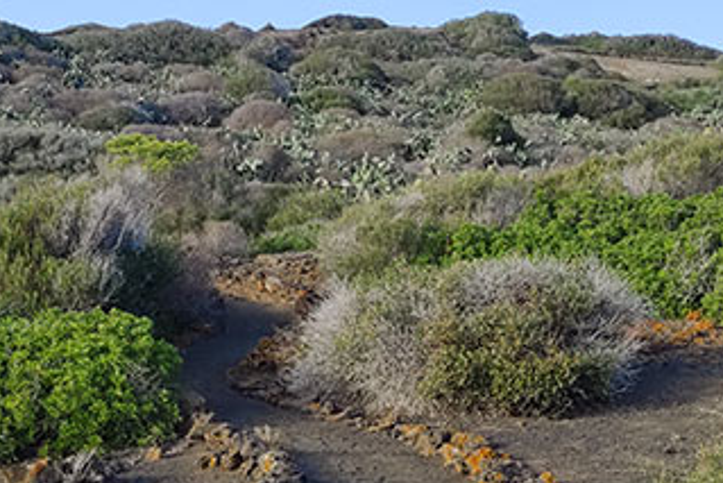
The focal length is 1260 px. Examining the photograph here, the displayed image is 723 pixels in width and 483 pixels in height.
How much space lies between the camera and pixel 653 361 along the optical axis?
961 cm

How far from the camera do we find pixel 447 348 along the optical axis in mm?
8628

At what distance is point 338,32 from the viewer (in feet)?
201

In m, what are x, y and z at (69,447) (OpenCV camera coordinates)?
(-1.83, 1.29, 7.78)

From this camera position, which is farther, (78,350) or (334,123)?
(334,123)

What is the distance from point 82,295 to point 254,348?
1.80 m

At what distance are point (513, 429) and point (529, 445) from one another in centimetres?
41

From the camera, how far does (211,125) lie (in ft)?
115

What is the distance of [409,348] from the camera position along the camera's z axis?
29.2ft

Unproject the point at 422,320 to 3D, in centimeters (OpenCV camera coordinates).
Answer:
(43, 56, 898)

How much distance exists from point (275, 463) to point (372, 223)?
701 centimetres

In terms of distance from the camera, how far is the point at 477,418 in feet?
27.6

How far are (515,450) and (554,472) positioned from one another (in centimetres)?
62

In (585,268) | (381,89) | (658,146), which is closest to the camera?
(585,268)

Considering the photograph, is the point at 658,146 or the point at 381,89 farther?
the point at 381,89

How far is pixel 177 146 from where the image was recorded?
22678 mm

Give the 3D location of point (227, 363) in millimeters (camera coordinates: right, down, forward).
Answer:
(-1179, 1077, 11059)

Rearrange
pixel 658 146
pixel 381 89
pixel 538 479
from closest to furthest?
pixel 538 479 < pixel 658 146 < pixel 381 89

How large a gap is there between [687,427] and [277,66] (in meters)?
43.1

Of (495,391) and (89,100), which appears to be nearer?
(495,391)

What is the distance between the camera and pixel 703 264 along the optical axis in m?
11.9

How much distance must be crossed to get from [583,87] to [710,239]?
80.9 ft

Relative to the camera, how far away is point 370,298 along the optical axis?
9.41 meters
